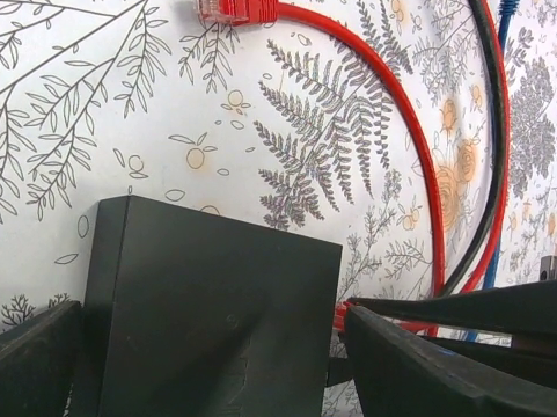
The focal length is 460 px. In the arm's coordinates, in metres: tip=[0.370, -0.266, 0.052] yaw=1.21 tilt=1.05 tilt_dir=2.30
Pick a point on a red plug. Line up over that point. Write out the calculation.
Red plug: at (234, 6)
Where the gripper would land: (205, 313)
Offset right in the picture ≈ 0.022 m
Offset up in the picture ≈ 0.117 m
Picture right, in the arm's axes = (cos(yaw), sin(yaw)) = (cos(1.21), sin(1.21)) = (0.353, 0.936)
Picture up, in the arm's axes = (-sin(yaw), cos(yaw)) = (-0.936, 0.353)
Move = offset right · picture right + offset up · picture up = 0.022 · (0.353, 0.936) + 0.117 · (-0.936, 0.353) = (-0.102, 0.062) m
Goal = tip + move = (0.370, -0.266) + (-0.102, 0.062) = (0.268, -0.204) m
Length of the move = √((-0.102)² + 0.062²) = 0.119 m
Lined up to begin with (within 0.02 m)? 0.119 ≥ 0.02, so no
